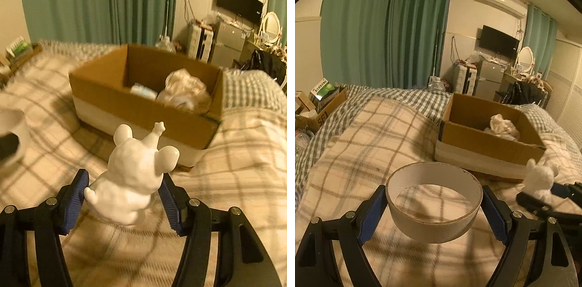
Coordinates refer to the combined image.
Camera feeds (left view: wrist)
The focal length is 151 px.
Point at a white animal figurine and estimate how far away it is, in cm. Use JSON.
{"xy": [133, 177], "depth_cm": 8.6}
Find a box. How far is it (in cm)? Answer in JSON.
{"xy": [148, 109], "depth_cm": 16.6}
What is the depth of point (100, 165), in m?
0.229
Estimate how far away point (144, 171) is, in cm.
8.7
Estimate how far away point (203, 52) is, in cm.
145.8
